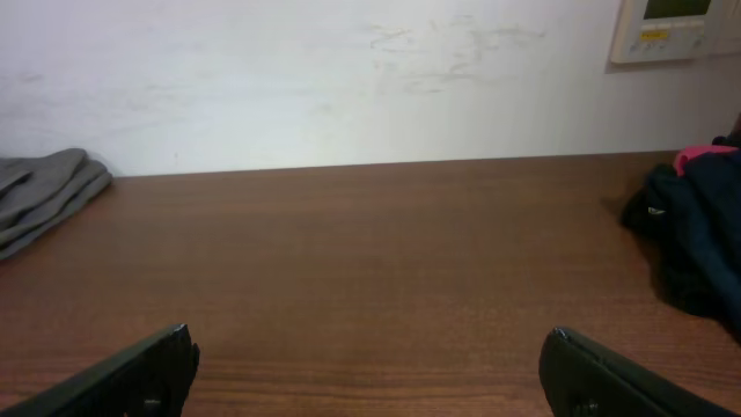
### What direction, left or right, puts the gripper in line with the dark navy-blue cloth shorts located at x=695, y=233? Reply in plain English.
Relative to my fingers, the dark navy-blue cloth shorts located at x=695, y=233 is on my right.

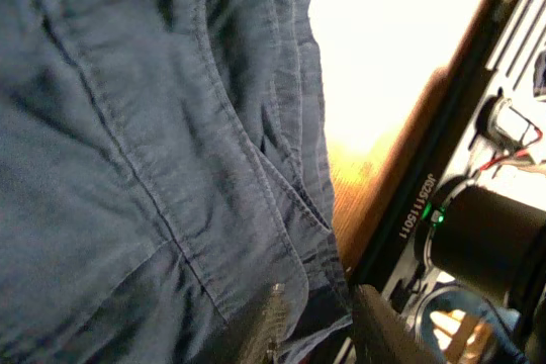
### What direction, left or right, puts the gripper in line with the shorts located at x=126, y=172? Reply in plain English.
Relative to my fingers, the shorts located at x=126, y=172 is on my left.

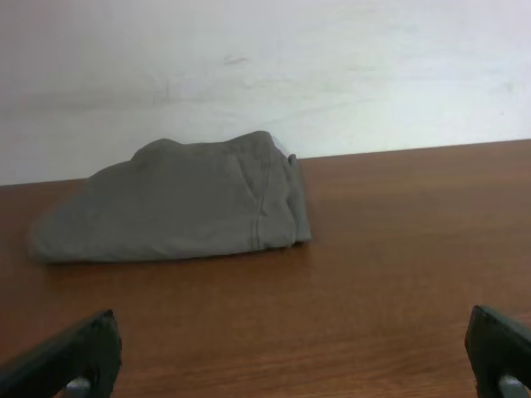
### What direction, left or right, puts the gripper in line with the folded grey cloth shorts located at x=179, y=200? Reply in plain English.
Relative to my fingers, the folded grey cloth shorts located at x=179, y=200 is on my left.

